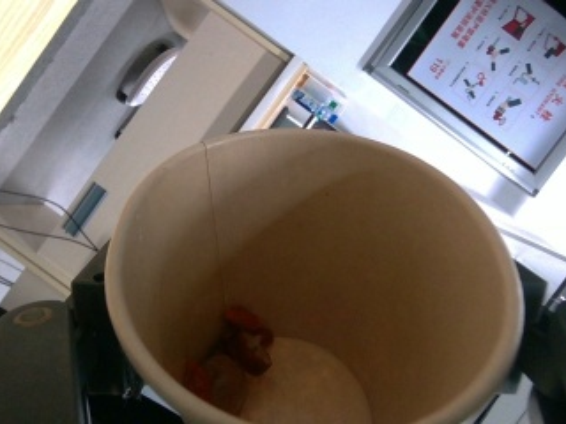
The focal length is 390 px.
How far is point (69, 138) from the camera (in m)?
1.775
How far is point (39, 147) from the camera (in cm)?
161.2
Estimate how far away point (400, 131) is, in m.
1.422
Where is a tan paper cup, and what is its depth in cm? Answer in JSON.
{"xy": [299, 225], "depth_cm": 12.2}
